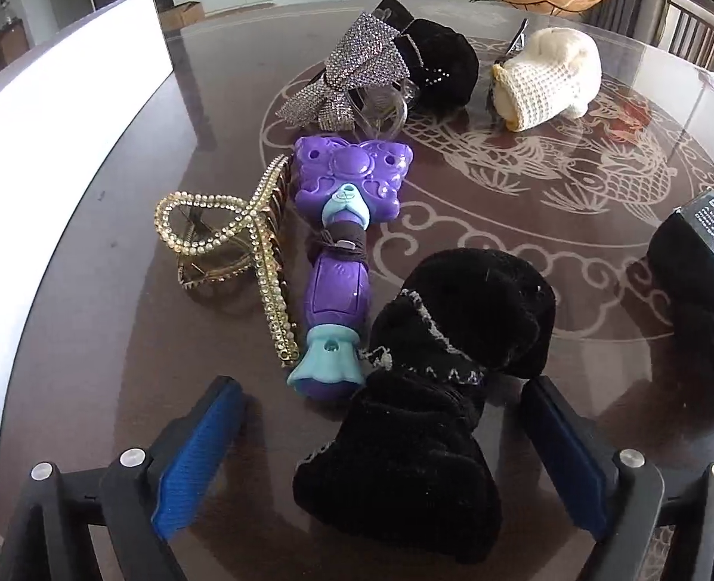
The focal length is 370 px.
Depth comparison between the surface at (197, 55) and the surface at (524, 225): which is farther?
the surface at (197, 55)

Compute the depth of the surface at (140, 229) in camera coordinates.
17 centimetres

how far is the surface at (140, 229) from the surface at (340, 487) in real life
17 centimetres

From the surface at (228, 524), how far is the surface at (197, 55)?
42 centimetres

